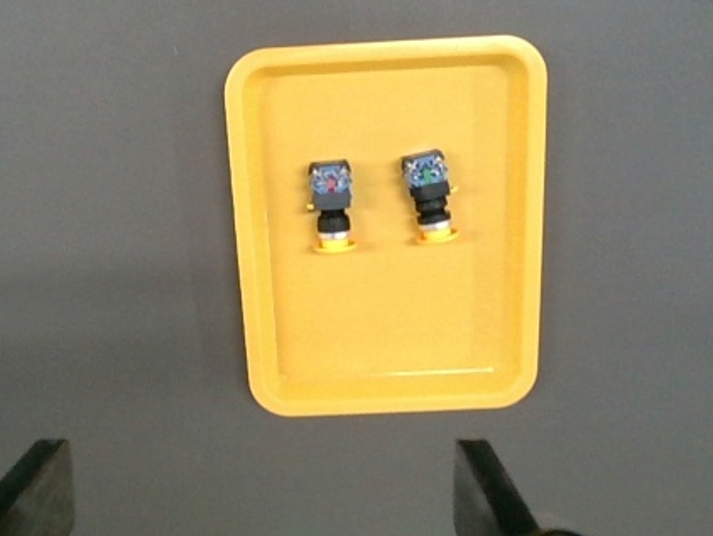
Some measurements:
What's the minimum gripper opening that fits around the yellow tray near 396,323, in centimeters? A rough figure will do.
Probably around 26 cm.
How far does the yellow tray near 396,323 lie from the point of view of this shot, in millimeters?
Its depth is about 621 mm.
